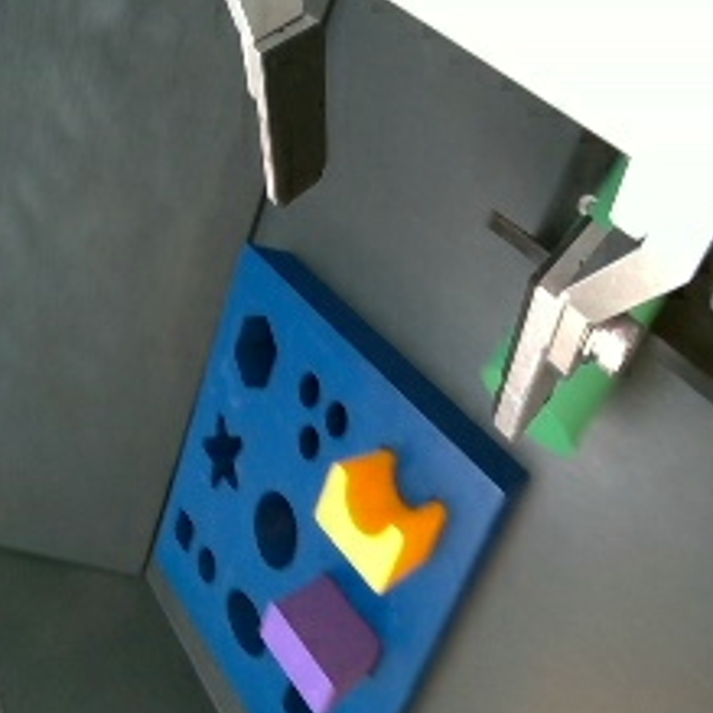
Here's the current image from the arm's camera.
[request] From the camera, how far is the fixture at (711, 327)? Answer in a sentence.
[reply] From where the picture was taken, the fixture at (711, 327) is about 0.25 m away.
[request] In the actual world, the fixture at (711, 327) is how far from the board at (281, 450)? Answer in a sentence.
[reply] The actual distance between the fixture at (711, 327) and the board at (281, 450) is close to 0.26 m.
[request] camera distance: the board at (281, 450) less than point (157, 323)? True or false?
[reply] true
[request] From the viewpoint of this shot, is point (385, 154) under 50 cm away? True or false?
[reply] true
